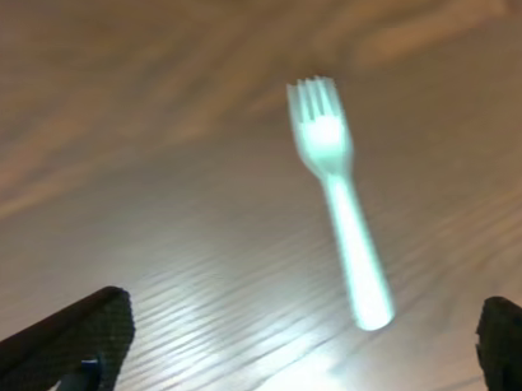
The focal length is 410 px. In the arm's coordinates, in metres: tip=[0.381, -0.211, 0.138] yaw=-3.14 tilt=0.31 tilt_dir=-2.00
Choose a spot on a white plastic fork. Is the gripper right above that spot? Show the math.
White plastic fork: pixel (318, 117)
Spot straight below the gripper: (268, 194)
Gap right in the picture: about 0.029 m
Gap up in the picture: about 0.045 m
Picture right, in the arm's axes = (cos(yaw), sin(yaw)) = (cos(-3.14), sin(-3.14)) = (-1.000, -0.002)
Picture up, in the arm's axes = (-sin(yaw), cos(yaw)) = (0.002, -1.000)
Move = gap right * picture right + gap up * picture up = 0.029 * (-1.000, -0.002) + 0.045 * (0.002, -1.000) = (-0.029, -0.045) m
Goal = tip + move = (0.381, -0.211) + (-0.029, -0.045) = (0.352, -0.256) m
Length of the move = sqrt((-0.029)^2 + (-0.045)^2) = 0.054 m
Lined up (within 0.02 m)? 0.054 >= 0.02, so no
